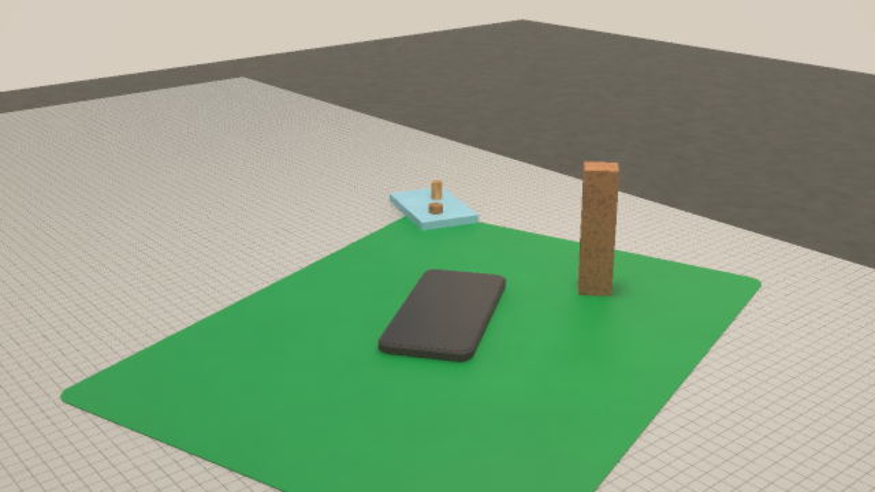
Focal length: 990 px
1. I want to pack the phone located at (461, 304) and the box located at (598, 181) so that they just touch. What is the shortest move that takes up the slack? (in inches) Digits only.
2.2
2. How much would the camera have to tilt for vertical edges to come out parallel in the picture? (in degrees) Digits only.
21
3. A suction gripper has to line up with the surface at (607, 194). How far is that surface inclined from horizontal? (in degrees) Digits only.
90
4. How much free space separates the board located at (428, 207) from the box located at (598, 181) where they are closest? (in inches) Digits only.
6.5
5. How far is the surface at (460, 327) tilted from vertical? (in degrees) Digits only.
90
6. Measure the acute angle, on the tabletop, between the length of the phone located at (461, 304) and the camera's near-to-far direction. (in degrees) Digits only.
14
